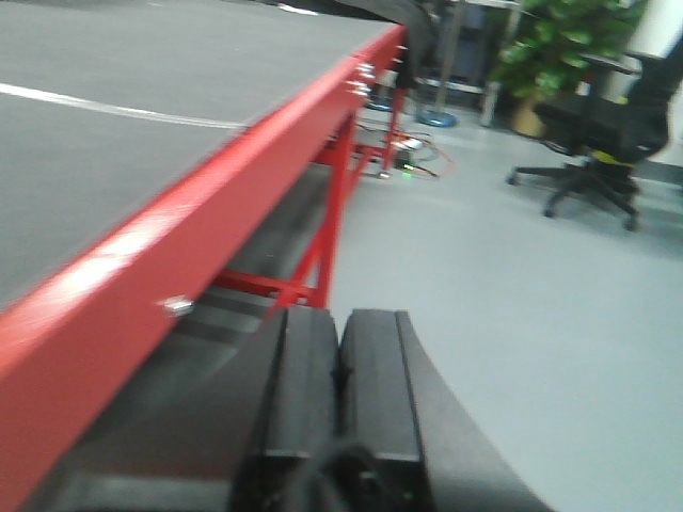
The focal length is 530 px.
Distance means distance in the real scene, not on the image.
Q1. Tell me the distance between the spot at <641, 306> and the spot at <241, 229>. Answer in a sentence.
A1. The 3D distance between the spot at <641, 306> and the spot at <241, 229> comes to 1.90 meters.

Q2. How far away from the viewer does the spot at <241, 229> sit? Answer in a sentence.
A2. Looking through the camera, the spot at <241, 229> is about 0.57 meters away.

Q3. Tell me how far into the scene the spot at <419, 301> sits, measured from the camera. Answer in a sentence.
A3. Along the camera's viewing axis, the spot at <419, 301> is 1.79 meters out.

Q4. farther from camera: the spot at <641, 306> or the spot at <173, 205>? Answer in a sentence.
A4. Comparing the spot at <173, 205> and the spot at <641, 306>, the more distant object is the spot at <641, 306>.

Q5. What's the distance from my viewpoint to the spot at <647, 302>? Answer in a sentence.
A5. The distance between the camera and the spot at <647, 302> comes out to 1.99 meters.

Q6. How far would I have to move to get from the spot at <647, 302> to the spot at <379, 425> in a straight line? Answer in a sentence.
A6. The Euclidean distance from the spot at <647, 302> to the spot at <379, 425> measures 2.26 meters.

